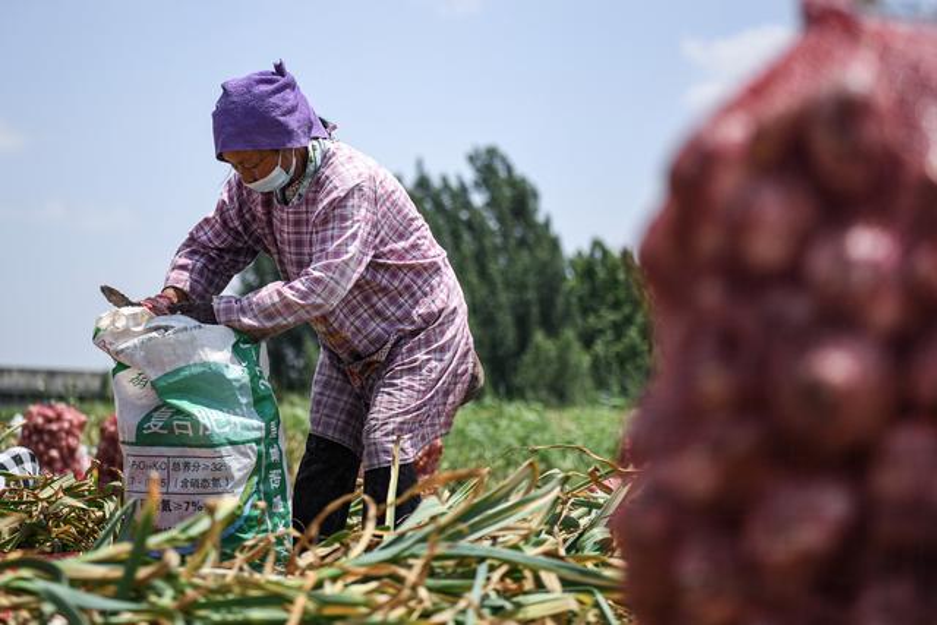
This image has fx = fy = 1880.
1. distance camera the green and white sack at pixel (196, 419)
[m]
Relative to the camera, the green and white sack at pixel (196, 419) sits at a depth of 4.29 m.
